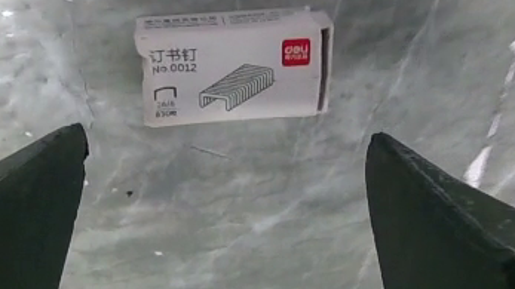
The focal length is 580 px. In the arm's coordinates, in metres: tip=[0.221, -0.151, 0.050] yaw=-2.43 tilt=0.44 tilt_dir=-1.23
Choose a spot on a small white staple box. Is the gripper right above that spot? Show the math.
Small white staple box: at (235, 65)
Where the gripper would land: (212, 92)
Gap right in the image: about 0.007 m
Gap up in the image: about 0.008 m
Image right, in the arm's axes = (cos(yaw), sin(yaw)) = (cos(-2.43), sin(-2.43)) = (-0.757, -0.653)
Image up, in the arm's axes = (-sin(yaw), cos(yaw)) = (0.653, -0.757)
Move = gap right * image right + gap up * image up = 0.007 * (-0.757, -0.653) + 0.008 * (0.653, -0.757) = (0.000, -0.011) m
New position = tip + move = (0.221, -0.151) + (0.000, -0.011) = (0.221, -0.162) m
Distance to move = sqrt(0.000^2 + (-0.011)^2) = 0.011 m
Lined up (within 0.02 m)? 0.011 < 0.02, so yes
